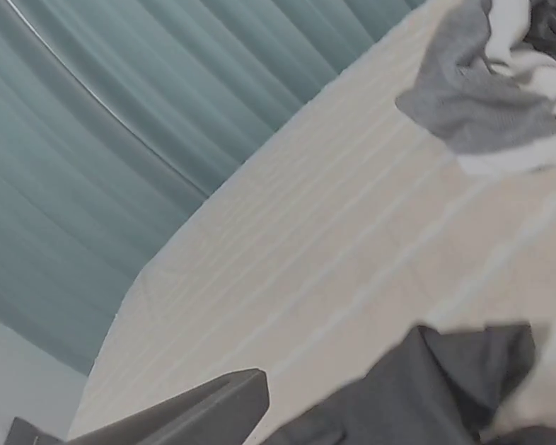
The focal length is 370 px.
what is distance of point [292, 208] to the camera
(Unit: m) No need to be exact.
The depth is 0.60 m.
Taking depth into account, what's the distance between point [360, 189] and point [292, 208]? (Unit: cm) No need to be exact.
Close to 17 cm.
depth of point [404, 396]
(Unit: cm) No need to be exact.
Roughly 17 cm from the viewpoint.
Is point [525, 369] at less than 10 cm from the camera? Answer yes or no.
No
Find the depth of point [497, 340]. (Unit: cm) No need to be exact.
Roughly 15 cm.
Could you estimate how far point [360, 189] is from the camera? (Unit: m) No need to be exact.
0.46 m, roughly.
